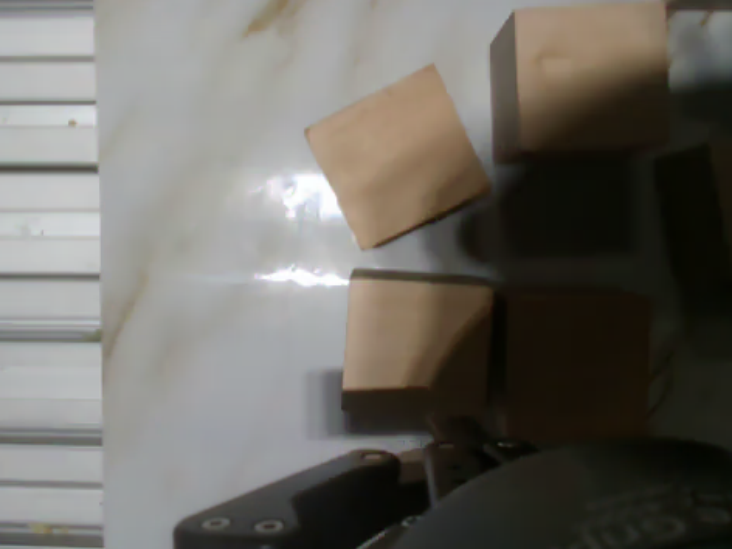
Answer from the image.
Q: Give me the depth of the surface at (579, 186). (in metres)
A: 0.285 metres.
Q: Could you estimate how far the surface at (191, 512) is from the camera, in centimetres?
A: 29.4 centimetres.
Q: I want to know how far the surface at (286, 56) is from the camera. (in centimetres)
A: 28.4 centimetres.
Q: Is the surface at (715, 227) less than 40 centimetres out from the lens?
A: Yes.
